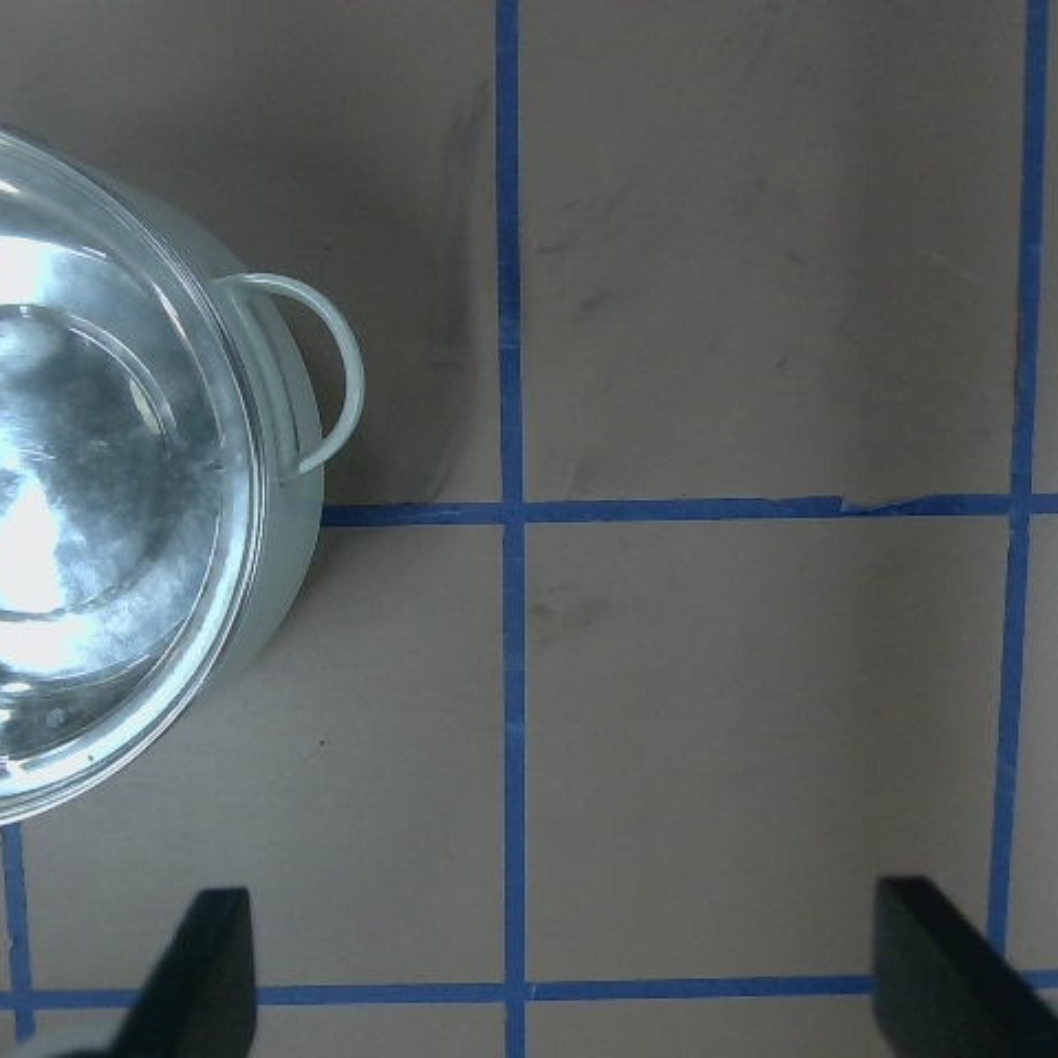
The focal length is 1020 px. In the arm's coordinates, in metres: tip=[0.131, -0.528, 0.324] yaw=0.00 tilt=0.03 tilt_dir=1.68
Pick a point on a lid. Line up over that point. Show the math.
Lid: at (54, 554)
Spot straight below the gripper: (509, 610)
Offset right in the image ≈ -0.177 m
Offset up in the image ≈ 0.037 m
Image right, in the arm's axes = (cos(yaw), sin(yaw)) = (cos(0.00), sin(0.00)) = (1.000, 0.000)
Image up, in the arm's axes = (-sin(yaw), cos(yaw)) = (0.000, 1.000)
Move = offset right * image right + offset up * image up = -0.177 * (1.000, 0.000) + 0.037 * (0.000, 1.000) = (-0.177, 0.037) m
Target = tip + move = (0.131, -0.528) + (-0.177, 0.037) = (-0.046, -0.491) m
Length of the move = sqrt((-0.177)^2 + 0.037^2) = 0.181 m
Lined up to begin with (within 0.02 m)? 0.181 >= 0.02, so no
